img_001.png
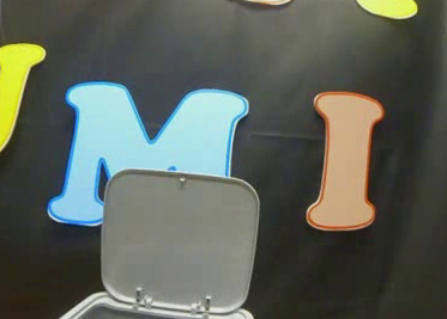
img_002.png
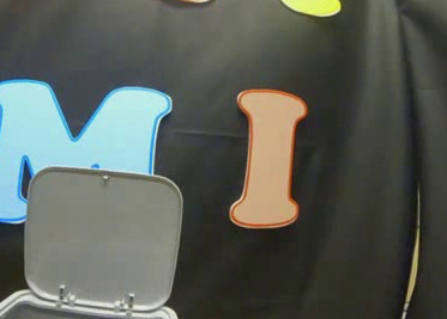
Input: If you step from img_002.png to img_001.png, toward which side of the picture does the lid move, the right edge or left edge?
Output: right edge
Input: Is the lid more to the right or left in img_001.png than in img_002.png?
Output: right
